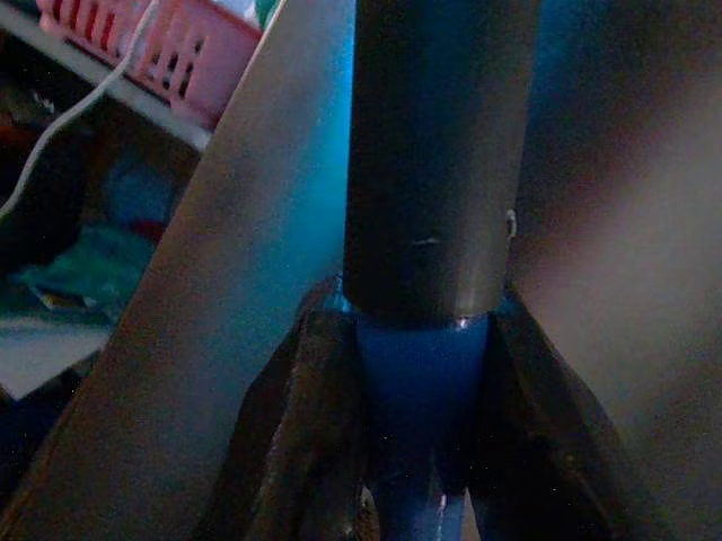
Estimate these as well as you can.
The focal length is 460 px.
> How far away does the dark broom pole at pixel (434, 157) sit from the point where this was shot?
Approximately 2.2 in
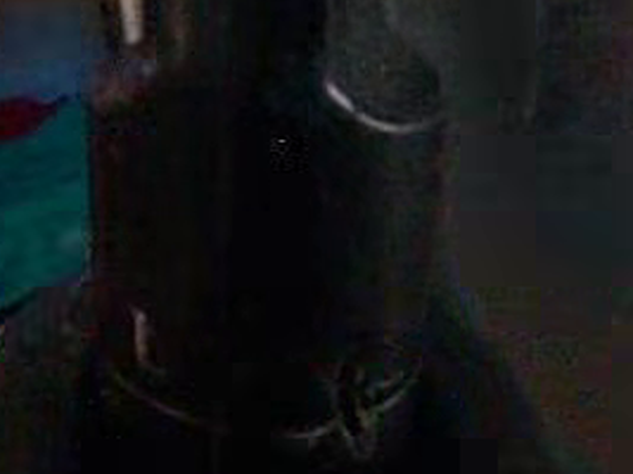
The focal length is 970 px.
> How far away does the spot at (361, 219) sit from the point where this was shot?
Approximately 2.3 in
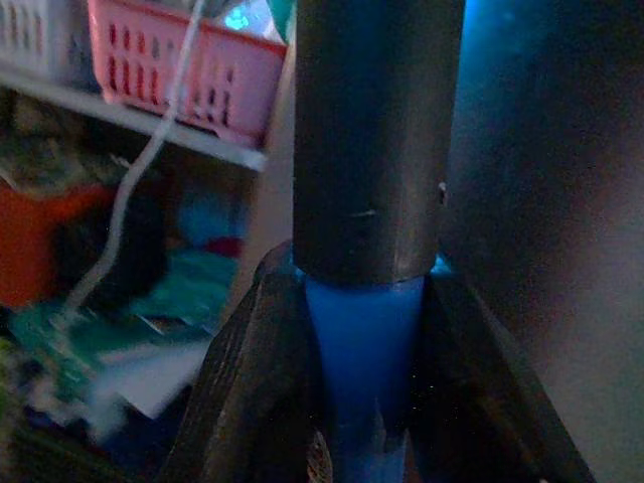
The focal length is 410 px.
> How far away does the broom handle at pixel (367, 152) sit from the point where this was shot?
Approximately 2.2 in
